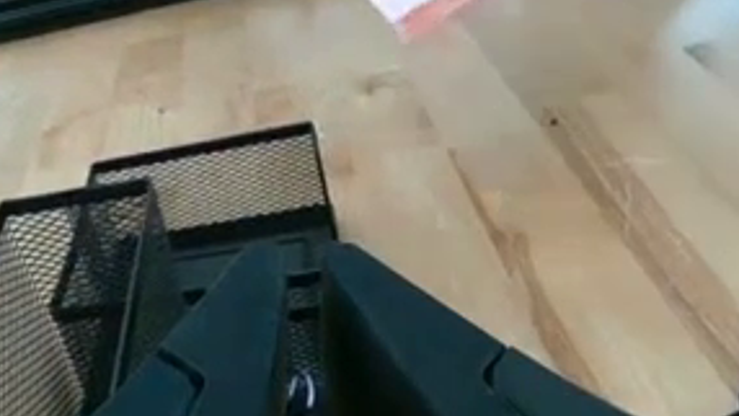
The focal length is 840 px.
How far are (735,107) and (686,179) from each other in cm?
6.5

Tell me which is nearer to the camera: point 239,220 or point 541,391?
point 541,391

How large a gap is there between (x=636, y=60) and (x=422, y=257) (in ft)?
0.633

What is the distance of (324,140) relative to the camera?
1.486 feet

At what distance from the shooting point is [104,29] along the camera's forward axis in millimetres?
638

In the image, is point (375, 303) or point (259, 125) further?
point (259, 125)

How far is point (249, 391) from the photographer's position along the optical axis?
6.8 centimetres

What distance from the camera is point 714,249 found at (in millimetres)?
350

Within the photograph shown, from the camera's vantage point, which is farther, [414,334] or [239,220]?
[239,220]

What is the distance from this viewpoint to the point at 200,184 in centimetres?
38.1

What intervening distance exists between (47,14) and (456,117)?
38.4 cm

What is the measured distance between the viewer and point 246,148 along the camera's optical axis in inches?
14.54

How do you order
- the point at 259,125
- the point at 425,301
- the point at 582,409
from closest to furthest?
the point at 582,409 < the point at 425,301 < the point at 259,125

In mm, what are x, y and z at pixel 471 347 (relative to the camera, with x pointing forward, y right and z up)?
(77, 8, -12)

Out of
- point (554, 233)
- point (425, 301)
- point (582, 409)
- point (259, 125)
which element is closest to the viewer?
point (582, 409)

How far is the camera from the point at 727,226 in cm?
36.1

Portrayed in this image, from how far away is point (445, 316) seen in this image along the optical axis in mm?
85

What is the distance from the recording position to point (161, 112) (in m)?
0.509

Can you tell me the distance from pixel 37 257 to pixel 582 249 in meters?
0.217

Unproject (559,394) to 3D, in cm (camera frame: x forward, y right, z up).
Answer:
(7.0, 1.4, -1.4)

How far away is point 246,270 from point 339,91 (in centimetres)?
41.0

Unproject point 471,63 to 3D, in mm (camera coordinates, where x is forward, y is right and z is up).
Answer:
(502, 58, 85)
